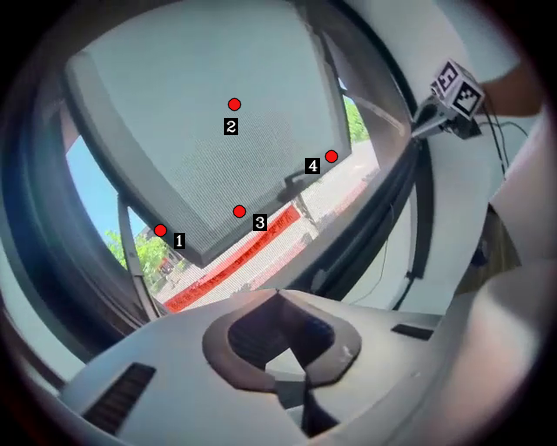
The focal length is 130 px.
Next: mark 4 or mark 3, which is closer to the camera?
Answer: mark 3
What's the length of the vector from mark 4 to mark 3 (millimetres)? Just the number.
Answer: 474
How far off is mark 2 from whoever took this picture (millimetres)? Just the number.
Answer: 271
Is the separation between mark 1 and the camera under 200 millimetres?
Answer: No.
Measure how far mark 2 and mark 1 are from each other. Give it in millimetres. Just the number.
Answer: 391
